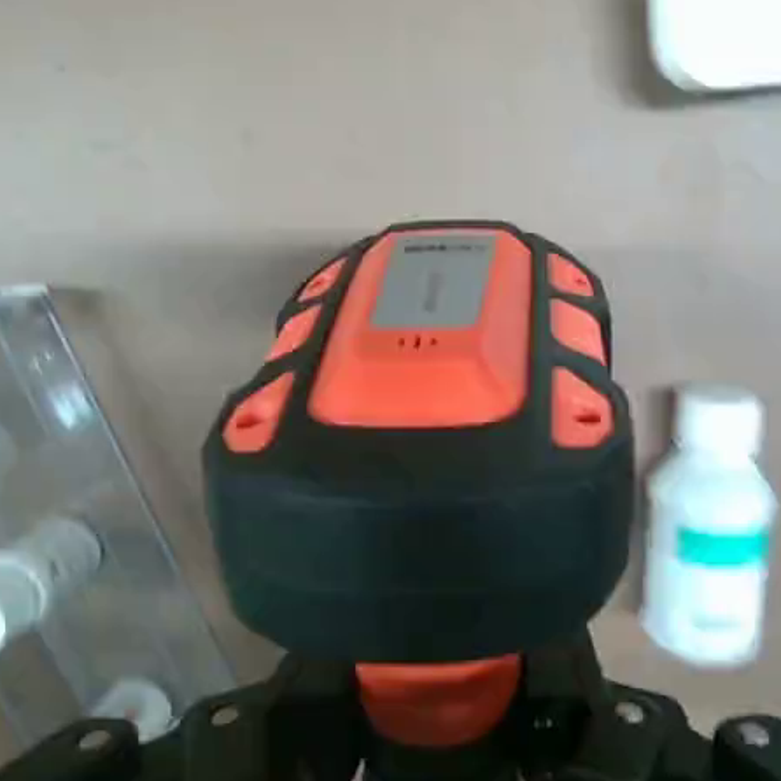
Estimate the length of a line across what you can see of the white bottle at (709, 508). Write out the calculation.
Physical size ≈ 10.2 cm
Opposite edges: (691, 664), (723, 396)
Size in the image = √((723 - 691)² + (664 - 396)²) = 270 px
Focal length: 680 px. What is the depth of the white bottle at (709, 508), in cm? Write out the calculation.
Distance from the camera = focal length × physical size / size in the image = 680 × 10.2 / 270 = 25.7 cm
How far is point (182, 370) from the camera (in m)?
0.268
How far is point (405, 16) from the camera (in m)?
0.231
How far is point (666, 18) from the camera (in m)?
0.205
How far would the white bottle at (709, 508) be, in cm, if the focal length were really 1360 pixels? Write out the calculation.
Distance from the camera = focal length × physical size / size in the image = 1360 × 10.2 / 270 = 51.4 cm
